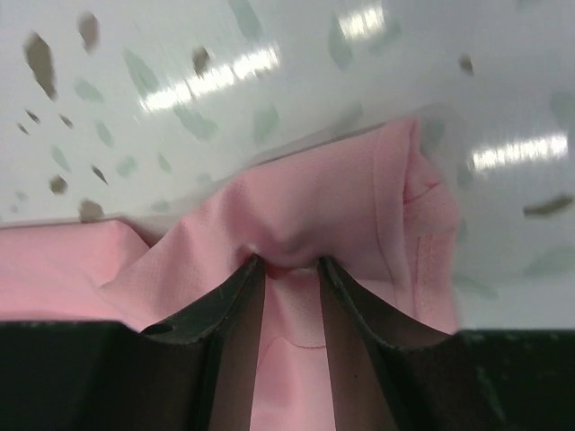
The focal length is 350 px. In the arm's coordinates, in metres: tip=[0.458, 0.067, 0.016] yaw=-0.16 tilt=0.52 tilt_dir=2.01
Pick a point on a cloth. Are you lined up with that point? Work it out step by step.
Cloth: pixel (296, 206)
Spot straight below the gripper: (291, 263)
Error right in the image ≈ 0.004 m
Error up in the image ≈ 0.028 m
Image right, in the arm's axes = (cos(yaw), sin(yaw)) = (cos(-0.16), sin(-0.16)) = (0.987, -0.159)
Image up, in the arm's axes = (-sin(yaw), cos(yaw)) = (0.159, 0.987)
Move = error right × image right + error up × image up = 0.004 × (0.987, -0.159) + 0.028 × (0.159, 0.987) = (0.008, 0.027) m
Target = tip + move = (0.458, 0.067) + (0.008, 0.027) = (0.466, 0.094) m
Distance to move = √(0.008² + 0.027²) = 0.028 m
Lined up (within 0.02 m)? 0.028 ≥ 0.02, so no
